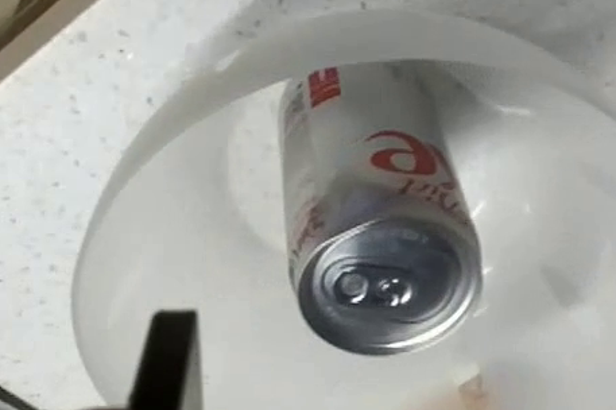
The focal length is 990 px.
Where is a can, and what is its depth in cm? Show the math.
Pixel: (380, 178)
Edge pixels: (284, 223), (462, 194)
Span in the image = sqrt((462 - 284)^2 + (223 - 194)^2) = 180 px
Real span: about 5.3 cm
Distance from the camera = focal length * real span / span in the image = 990 * 5.3 / 180 = 29.1 cm
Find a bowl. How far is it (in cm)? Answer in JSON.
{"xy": [601, 232], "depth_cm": 35.6}
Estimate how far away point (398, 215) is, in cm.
27.0
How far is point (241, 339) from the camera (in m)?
0.404
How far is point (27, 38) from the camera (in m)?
0.365
